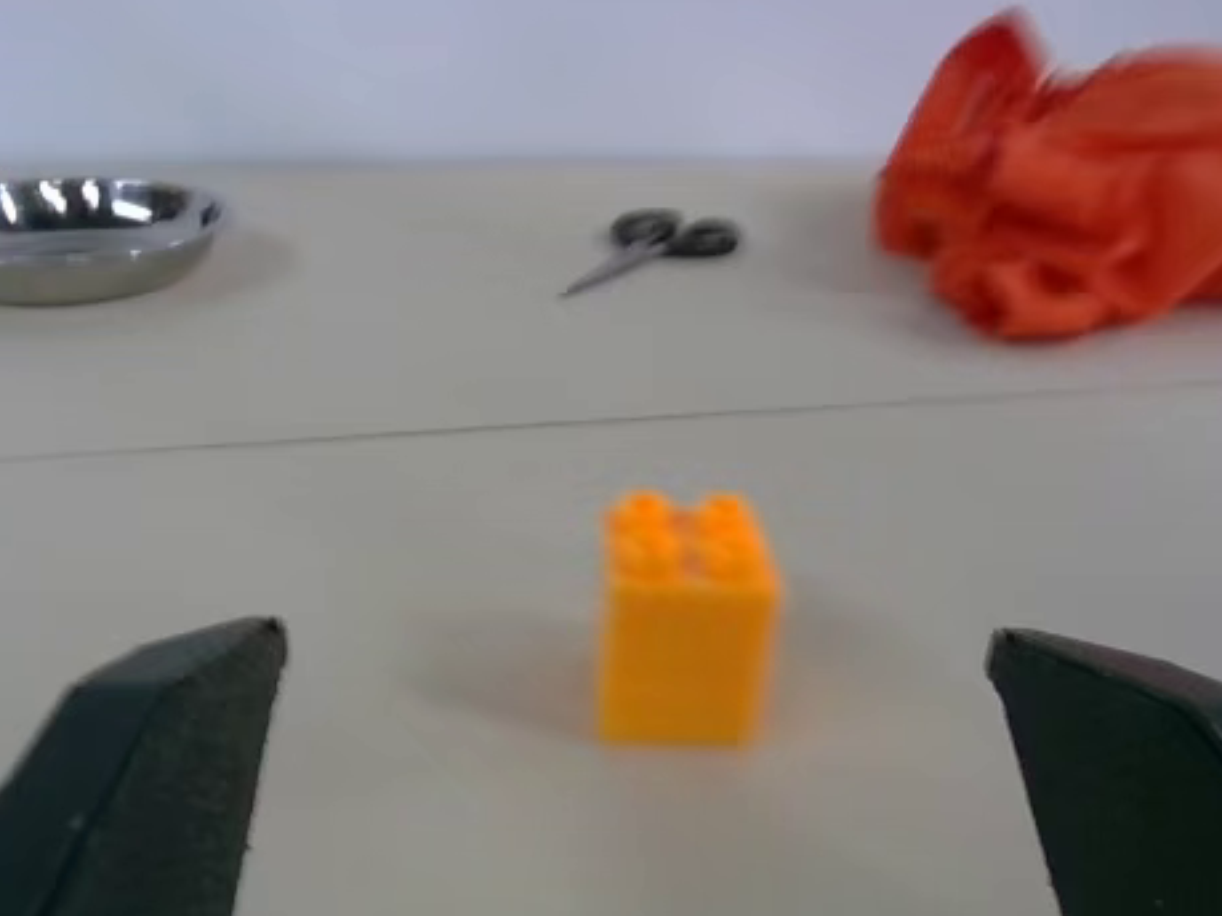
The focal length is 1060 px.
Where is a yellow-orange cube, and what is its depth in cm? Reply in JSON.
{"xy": [688, 621], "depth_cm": 20.7}
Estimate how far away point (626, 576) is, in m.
0.207
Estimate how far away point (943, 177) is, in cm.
52.6
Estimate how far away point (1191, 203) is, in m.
0.464
